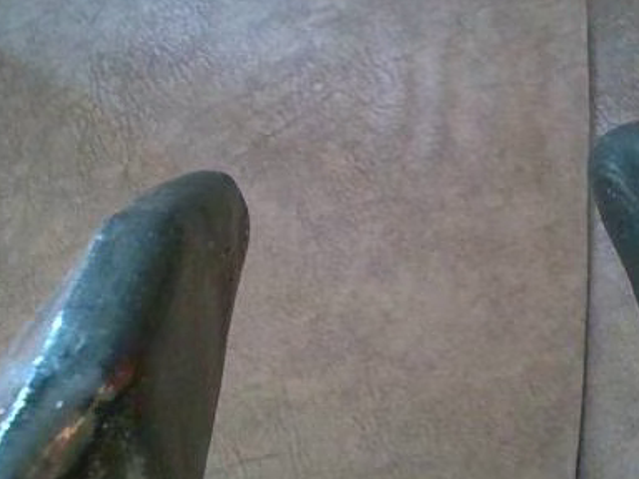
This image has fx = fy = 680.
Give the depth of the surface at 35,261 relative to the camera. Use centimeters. 28.0 cm from the camera.
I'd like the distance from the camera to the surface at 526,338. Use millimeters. Looks like 263 mm.
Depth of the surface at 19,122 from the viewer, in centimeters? I'd estimate 30.5 cm.
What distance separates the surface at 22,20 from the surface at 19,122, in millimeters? 61 mm or so.
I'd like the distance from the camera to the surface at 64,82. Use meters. Maybe 0.310 m.
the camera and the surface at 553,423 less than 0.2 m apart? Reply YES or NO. NO
